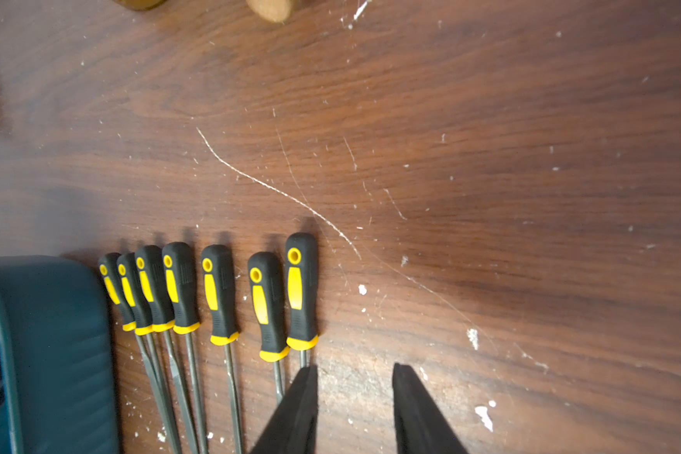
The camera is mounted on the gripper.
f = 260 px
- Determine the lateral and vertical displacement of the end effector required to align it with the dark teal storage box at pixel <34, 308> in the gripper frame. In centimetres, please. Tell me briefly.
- Move the gripper 24.9 centimetres left and 5.3 centimetres down.
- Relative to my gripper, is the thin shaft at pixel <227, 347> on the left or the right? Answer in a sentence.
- In this image, the thin shaft at pixel <227, 347> sits on the gripper's left.
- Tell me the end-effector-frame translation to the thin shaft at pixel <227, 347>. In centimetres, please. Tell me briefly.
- It's 8.5 centimetres left, 5.9 centimetres down and 6.7 centimetres forward.
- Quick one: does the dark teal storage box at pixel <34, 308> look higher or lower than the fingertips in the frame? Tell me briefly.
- The dark teal storage box at pixel <34, 308> is higher in the frame.
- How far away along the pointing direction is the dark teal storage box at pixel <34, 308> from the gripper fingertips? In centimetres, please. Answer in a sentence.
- The fingertips would draw level with the dark teal storage box at pixel <34, 308> after a forward move of 9.5 centimetres.
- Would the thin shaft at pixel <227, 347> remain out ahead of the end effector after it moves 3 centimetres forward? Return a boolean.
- true
